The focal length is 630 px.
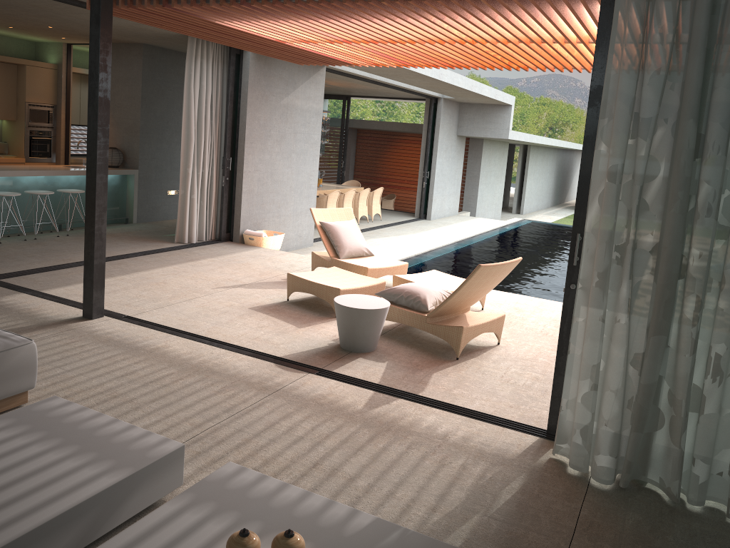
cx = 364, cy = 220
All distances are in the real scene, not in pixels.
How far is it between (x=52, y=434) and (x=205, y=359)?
5.84 ft

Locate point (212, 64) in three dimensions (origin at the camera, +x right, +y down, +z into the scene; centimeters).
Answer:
(-224, -229, 922)

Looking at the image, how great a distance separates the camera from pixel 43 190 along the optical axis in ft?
30.0

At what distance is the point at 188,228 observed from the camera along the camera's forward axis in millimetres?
9177

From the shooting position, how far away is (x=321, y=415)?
154 inches

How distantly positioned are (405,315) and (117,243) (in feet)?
16.4

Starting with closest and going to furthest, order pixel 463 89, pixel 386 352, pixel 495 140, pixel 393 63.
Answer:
1. pixel 386 352
2. pixel 393 63
3. pixel 463 89
4. pixel 495 140

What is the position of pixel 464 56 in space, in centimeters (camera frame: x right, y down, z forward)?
(120, -198, 758)

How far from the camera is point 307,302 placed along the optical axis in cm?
659

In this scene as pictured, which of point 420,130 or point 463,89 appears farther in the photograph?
point 420,130

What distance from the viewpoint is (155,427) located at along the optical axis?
11.8 ft

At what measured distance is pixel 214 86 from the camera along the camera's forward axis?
30.4ft

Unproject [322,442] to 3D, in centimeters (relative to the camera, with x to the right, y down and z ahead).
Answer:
(-24, 125, 358)

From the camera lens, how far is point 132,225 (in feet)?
34.0

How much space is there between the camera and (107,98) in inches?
205

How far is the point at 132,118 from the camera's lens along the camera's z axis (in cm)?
1044

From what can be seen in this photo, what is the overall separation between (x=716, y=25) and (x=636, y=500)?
242cm

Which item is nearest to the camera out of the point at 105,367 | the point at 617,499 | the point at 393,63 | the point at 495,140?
the point at 617,499

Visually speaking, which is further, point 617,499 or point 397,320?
point 397,320

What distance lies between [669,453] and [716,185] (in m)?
1.40

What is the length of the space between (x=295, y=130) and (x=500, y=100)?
7.37 m

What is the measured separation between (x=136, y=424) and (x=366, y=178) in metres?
19.5

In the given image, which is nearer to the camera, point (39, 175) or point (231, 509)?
point (231, 509)
